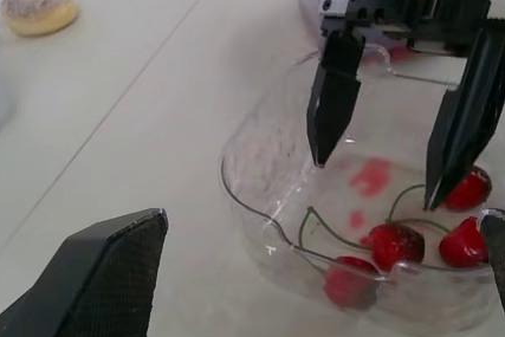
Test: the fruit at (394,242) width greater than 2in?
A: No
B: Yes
A: No
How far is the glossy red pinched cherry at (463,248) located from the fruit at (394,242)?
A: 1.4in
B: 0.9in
A: 1.4in
